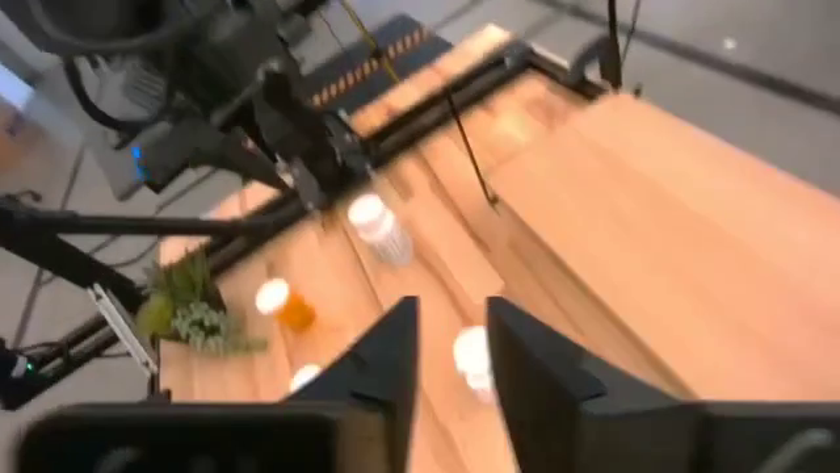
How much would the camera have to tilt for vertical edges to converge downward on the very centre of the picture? 44°
